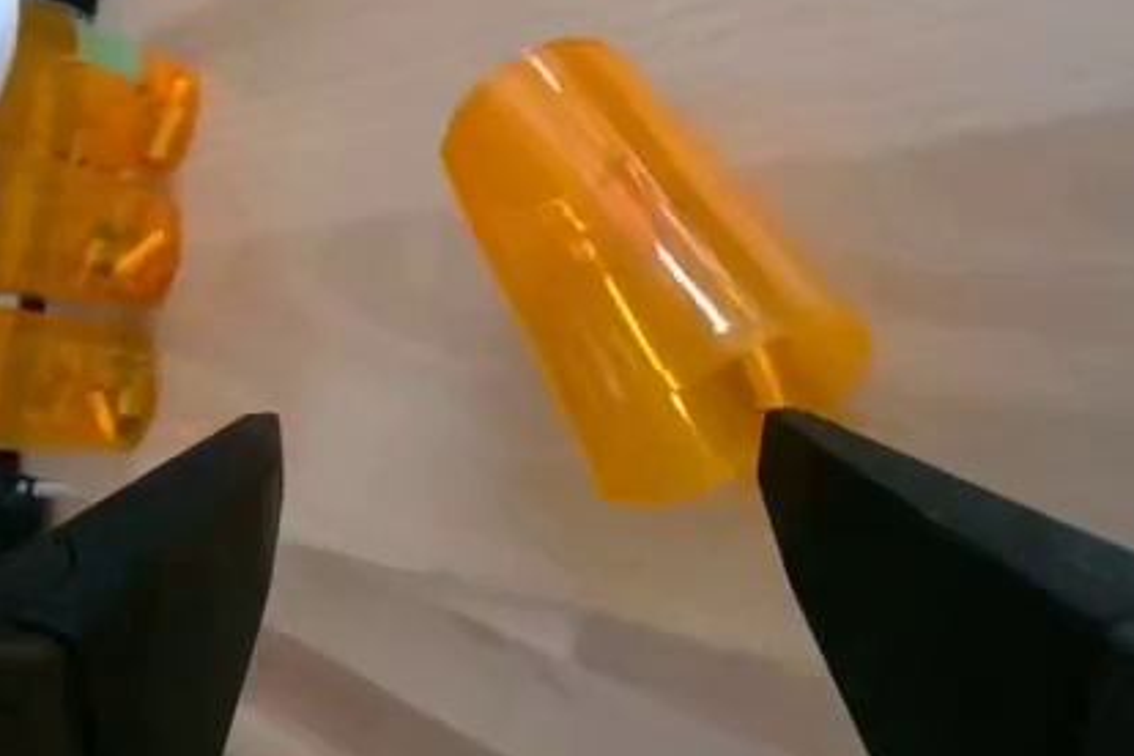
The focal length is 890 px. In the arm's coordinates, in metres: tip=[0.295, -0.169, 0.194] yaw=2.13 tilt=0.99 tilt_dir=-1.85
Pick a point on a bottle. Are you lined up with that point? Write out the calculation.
Bottle: pixel (653, 346)
Going straight down, the gripper lands at: (653, 462)
Gap right in the image ≈ 0.004 m
Gap up in the image ≈ 0.015 m
Image right, in the arm's axes = (cos(yaw), sin(yaw)) = (cos(2.13), sin(2.13)) = (-0.531, 0.848)
Image up, in the arm's axes = (-sin(yaw), cos(yaw)) = (-0.848, -0.531)
Move = gap right · image right + gap up · image up = 0.004 · (-0.531, 0.848) + 0.015 · (-0.848, -0.531) = (-0.015, -0.005) m
Target = tip + move = (0.295, -0.169) + (-0.015, -0.005) = (0.280, -0.174) m
Length of the move = √((-0.015)² + (-0.005)²) = 0.016 m
Lined up (within 0.02 m)? 0.016 < 0.02, so yes
